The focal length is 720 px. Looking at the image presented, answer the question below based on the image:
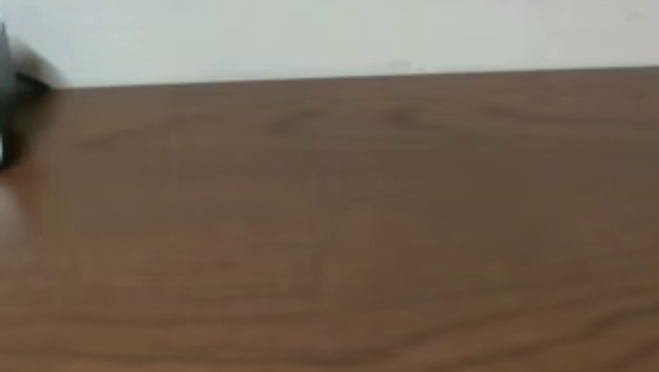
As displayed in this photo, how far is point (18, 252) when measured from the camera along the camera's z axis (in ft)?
1.326

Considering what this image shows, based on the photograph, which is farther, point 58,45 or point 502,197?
point 58,45

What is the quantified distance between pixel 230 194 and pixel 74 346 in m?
0.152

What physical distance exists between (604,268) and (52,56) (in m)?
0.456

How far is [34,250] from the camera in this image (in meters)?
0.407

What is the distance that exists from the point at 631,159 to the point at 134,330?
345mm

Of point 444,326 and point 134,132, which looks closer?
point 444,326

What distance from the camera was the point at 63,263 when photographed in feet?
1.299

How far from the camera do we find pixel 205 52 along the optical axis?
0.603 meters

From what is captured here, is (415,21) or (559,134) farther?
(415,21)

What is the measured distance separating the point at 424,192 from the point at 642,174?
0.144 meters

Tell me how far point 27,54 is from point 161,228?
0.263 metres

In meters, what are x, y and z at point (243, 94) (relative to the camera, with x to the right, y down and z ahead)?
(-0.071, -0.075, 0.593)

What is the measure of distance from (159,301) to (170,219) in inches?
3.01

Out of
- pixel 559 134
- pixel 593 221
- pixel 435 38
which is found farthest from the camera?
pixel 435 38

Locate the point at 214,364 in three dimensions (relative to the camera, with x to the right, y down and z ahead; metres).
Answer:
(-0.054, 0.083, 0.331)

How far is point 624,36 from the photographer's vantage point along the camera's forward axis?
623mm

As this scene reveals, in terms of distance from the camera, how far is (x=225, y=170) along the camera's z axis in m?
0.485

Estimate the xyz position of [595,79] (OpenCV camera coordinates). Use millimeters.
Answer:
(218, -88, 614)

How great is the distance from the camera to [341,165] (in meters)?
0.490

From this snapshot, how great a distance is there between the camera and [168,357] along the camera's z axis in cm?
33.4

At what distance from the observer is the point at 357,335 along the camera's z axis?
0.348 meters

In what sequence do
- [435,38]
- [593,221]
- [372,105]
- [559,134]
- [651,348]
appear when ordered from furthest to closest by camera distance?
[435,38]
[372,105]
[559,134]
[593,221]
[651,348]
